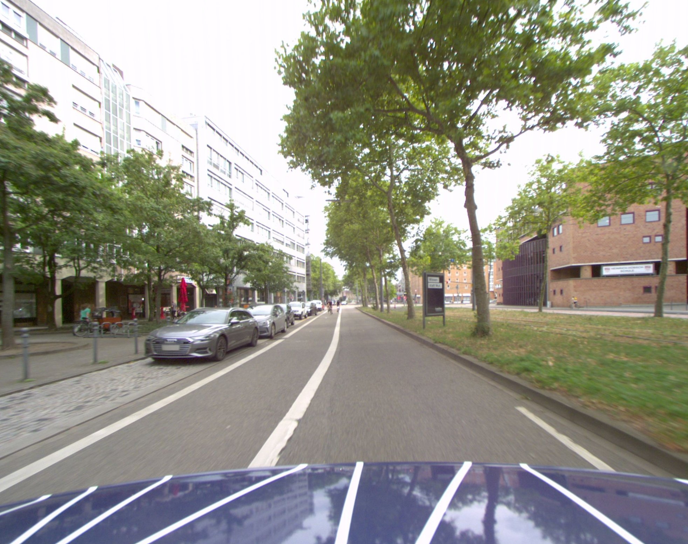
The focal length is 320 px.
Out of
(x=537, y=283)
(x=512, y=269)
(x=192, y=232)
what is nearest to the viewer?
(x=192, y=232)

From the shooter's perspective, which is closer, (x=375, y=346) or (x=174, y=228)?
(x=375, y=346)

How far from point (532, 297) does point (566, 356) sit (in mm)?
56046

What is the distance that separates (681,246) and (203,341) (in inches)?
2190

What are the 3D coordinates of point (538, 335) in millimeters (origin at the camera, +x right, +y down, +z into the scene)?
(7339, 2404, 11487)

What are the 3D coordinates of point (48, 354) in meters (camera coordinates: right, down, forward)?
(-9.30, 2.63, 10.36)

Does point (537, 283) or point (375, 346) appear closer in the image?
point (375, 346)

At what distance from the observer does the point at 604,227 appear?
140 ft

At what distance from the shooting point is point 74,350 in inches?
430

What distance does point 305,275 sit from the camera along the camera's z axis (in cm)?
7314

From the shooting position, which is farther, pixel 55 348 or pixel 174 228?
pixel 174 228

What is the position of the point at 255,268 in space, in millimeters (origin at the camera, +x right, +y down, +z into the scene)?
(-6660, -177, 24786)

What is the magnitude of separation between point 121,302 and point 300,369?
29.0 m

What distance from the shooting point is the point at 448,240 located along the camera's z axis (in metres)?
49.5

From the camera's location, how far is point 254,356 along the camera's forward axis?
10290mm

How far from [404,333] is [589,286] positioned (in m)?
42.9

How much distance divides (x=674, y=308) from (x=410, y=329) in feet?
120

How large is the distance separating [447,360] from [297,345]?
6.38 m

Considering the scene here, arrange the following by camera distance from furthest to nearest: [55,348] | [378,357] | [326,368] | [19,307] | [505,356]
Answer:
1. [19,307]
2. [55,348]
3. [378,357]
4. [326,368]
5. [505,356]

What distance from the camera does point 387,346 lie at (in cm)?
1088

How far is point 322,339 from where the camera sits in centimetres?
1406

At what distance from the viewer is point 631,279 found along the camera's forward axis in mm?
40735

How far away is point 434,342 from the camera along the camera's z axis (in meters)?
10.1
